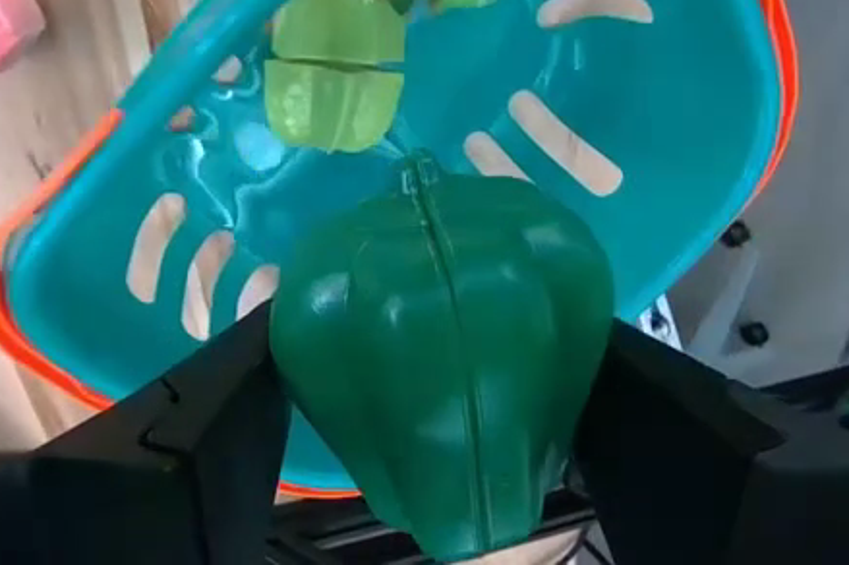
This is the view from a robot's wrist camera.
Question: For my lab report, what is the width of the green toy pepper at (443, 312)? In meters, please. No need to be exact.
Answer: 0.04

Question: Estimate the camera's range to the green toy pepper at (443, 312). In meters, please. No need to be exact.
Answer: 0.07

